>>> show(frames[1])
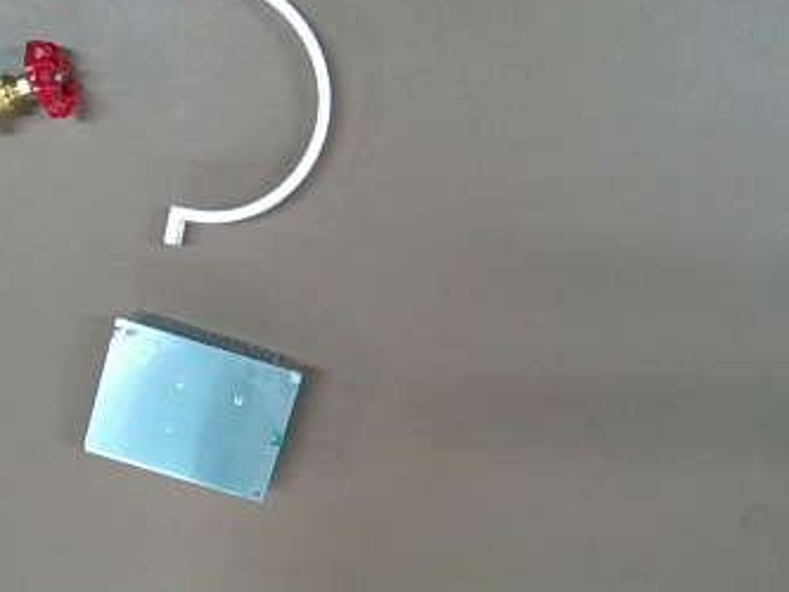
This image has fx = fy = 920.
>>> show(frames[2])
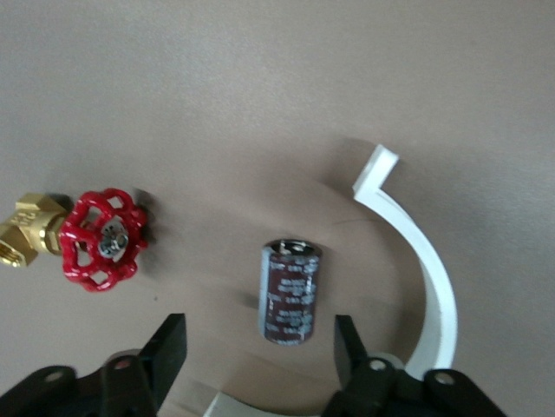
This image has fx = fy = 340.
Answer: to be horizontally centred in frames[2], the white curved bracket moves left.
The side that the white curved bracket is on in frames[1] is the left.
